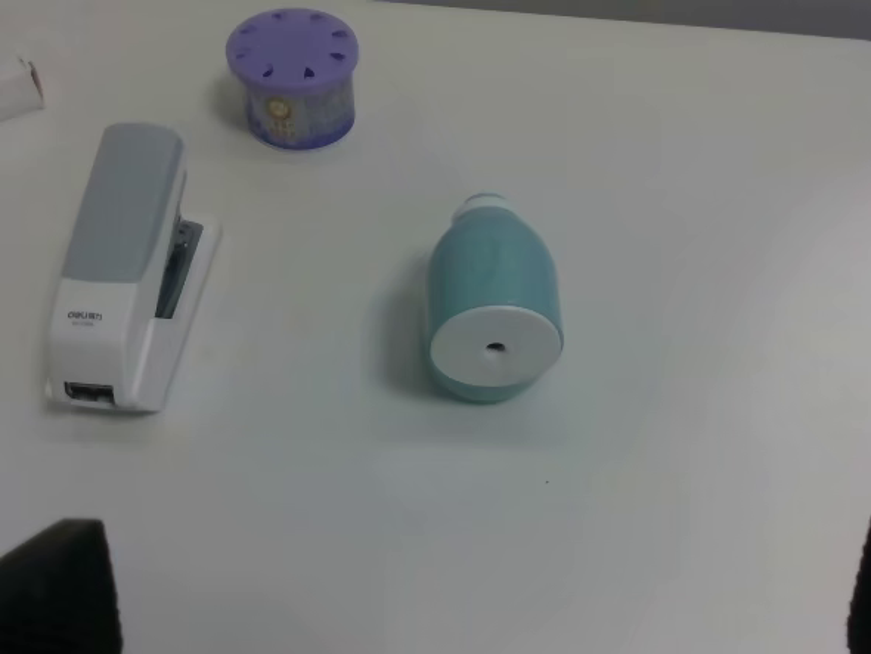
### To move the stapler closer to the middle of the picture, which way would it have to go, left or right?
right

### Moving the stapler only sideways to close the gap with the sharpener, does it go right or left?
right

